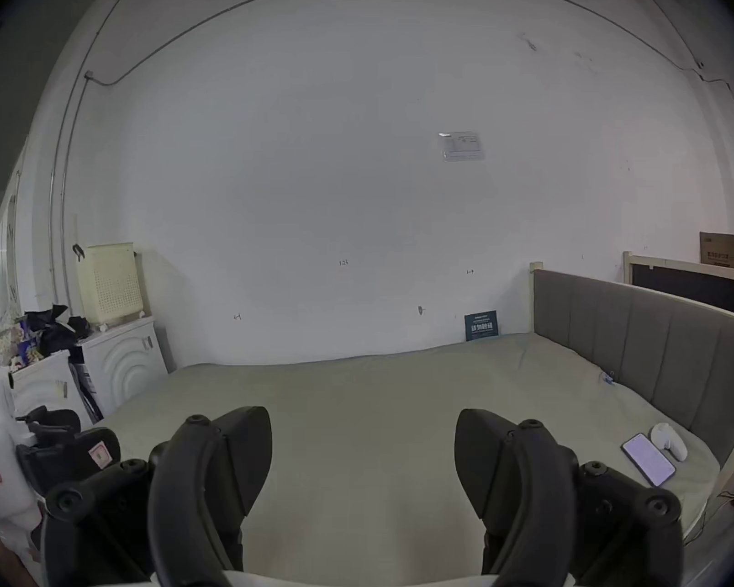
**Camera-to-pixel (200, 224) range?
[A] 680 millimeters
[B] 1253 millimeters
[C] 2309 millimeters**
B

**Can you tell how far pixel (219, 172) is from the camera?
[A] 617 millimeters
[B] 317 millimeters
[C] 163 millimeters
[D] 1200 millimeters**
D

**Distance from camera: which is greater, pixel (523, 94) or pixel (390, 513)?
[A] pixel (390, 513)
[B] pixel (523, 94)**
B

